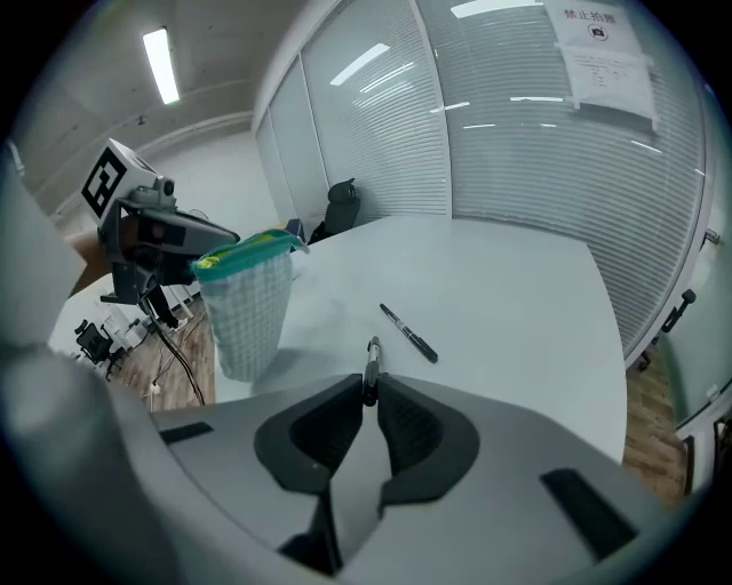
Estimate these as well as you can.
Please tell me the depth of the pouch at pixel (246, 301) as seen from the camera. 140 mm
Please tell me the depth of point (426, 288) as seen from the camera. 332 mm
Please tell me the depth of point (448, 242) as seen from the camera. 506 mm
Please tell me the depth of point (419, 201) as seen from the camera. 868 mm
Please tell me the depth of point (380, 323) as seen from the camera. 277 mm
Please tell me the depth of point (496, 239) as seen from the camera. 473 mm
